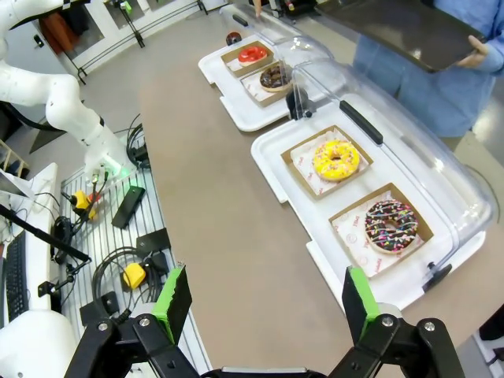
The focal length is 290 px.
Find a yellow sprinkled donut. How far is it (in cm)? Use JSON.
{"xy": [336, 157], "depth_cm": 56.3}
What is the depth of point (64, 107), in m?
0.658
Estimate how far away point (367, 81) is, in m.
0.454
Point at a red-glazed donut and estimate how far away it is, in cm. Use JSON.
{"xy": [253, 54], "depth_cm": 82.4}
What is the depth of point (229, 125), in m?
0.726
